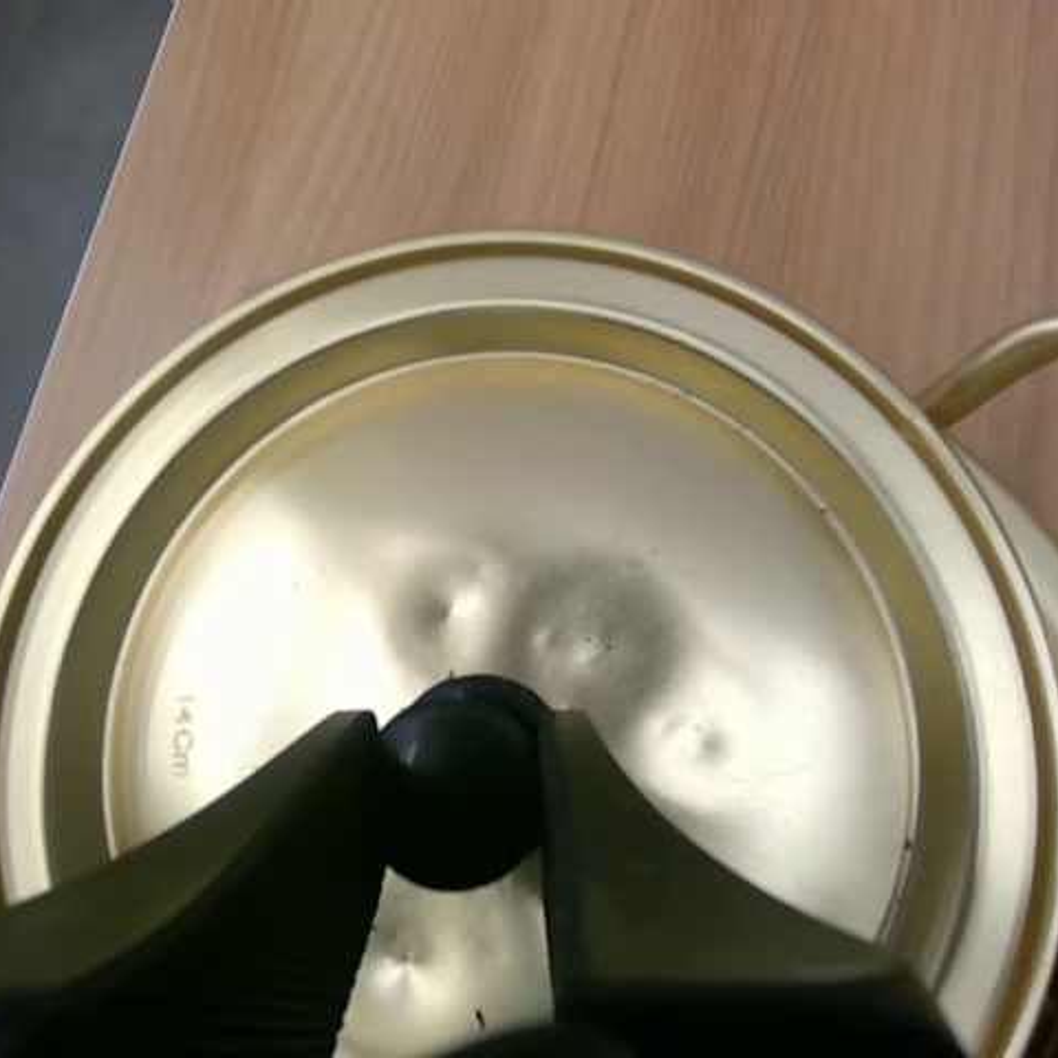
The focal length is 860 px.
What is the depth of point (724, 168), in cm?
23.1
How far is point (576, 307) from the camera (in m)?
0.145
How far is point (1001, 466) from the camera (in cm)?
19.6
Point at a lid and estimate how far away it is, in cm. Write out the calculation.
Location: (574, 468)
Endpoints: (29, 536), (1052, 683)
Size in pixels = √((1052 - 29)² + (683 - 536)²) = 1034 px
True size ≈ 16.4 cm
Depth = focal length · true size / size in pixels = 860 · 16.4 / 1034 = 13.6 cm
